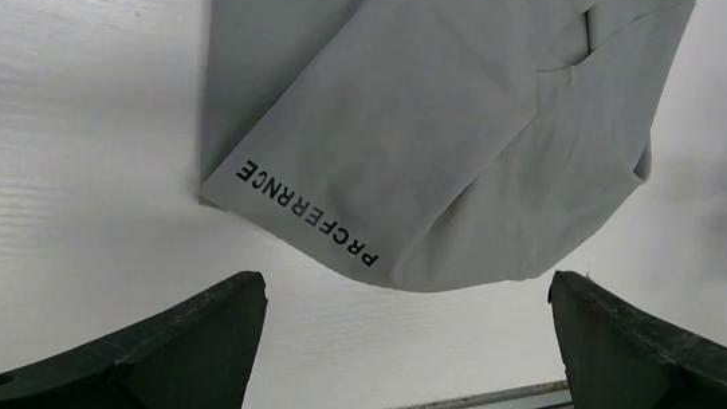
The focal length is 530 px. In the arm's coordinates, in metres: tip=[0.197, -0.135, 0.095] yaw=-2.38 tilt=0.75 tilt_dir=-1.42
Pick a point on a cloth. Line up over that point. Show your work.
Cloth: at (458, 71)
Spot straight below the gripper: (315, 207)
Offset right in the picture ≈ 0.071 m
Offset up in the picture ≈ 0.055 m
Picture right, in the arm's axes = (cos(yaw), sin(yaw)) = (cos(-2.38), sin(-2.38)) = (-0.724, -0.690)
Picture up, in the arm's axes = (-sin(yaw), cos(yaw)) = (0.690, -0.724)
Move = offset right × picture right + offset up × picture up = 0.071 × (-0.724, -0.690) + 0.055 × (0.690, -0.724) = (-0.013, -0.089) m
Goal = tip + move = (0.197, -0.135) + (-0.013, -0.089) = (0.184, -0.224) m
Length of the move = √((-0.013)² + (-0.089)²) = 0.090 m
Lined up already (within 0.02 m)? 0.090 ≥ 0.02, so no
